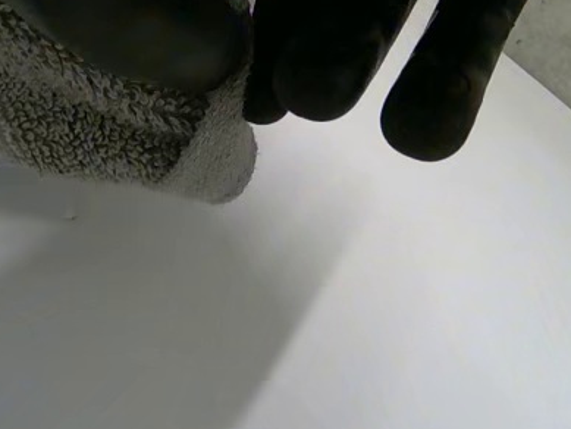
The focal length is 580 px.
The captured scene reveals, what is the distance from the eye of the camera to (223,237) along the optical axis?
0.675 feet

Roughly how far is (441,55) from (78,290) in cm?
11.4

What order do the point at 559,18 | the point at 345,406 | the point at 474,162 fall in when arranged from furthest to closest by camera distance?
1. the point at 559,18
2. the point at 474,162
3. the point at 345,406

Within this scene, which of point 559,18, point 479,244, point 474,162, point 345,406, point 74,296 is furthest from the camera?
point 559,18

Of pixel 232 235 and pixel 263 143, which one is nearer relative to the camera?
pixel 232 235

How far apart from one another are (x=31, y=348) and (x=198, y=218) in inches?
3.01

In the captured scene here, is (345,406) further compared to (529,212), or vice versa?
(529,212)

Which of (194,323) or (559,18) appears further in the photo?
(559,18)

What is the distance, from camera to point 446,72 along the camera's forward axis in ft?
0.353

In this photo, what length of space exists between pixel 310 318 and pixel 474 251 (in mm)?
127

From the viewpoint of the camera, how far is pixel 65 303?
15.6cm

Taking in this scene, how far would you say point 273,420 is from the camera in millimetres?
172

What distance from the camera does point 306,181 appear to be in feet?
0.835

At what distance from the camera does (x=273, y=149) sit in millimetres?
257

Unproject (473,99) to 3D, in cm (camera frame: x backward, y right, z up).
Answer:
(-10.9, 3.5, 2.2)

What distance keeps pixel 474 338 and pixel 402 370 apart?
53mm

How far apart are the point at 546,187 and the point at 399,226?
19.1cm

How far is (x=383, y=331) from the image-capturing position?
223 mm

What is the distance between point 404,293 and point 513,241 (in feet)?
0.377

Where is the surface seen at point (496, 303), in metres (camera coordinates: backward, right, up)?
(-0.281, 0.098, -0.041)

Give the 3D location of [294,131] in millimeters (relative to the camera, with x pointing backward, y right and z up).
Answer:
(-274, 4, 40)

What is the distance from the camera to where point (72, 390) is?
0.471 feet

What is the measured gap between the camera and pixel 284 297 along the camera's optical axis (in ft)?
0.672
